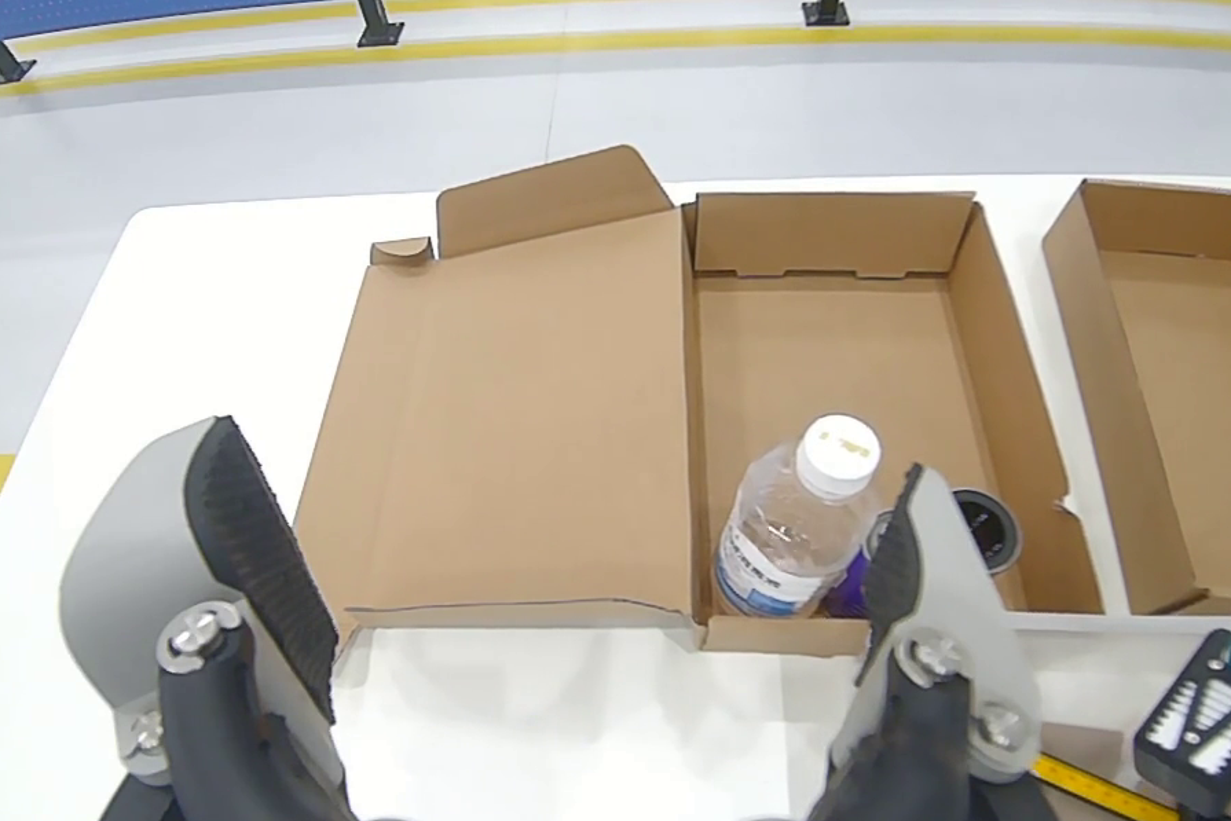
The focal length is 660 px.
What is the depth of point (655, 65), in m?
2.018
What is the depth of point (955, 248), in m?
0.498
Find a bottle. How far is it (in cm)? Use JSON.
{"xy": [803, 508], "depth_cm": 28.5}
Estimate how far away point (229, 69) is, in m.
2.187
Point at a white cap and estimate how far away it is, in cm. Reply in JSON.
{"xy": [841, 453], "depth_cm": 26.2}
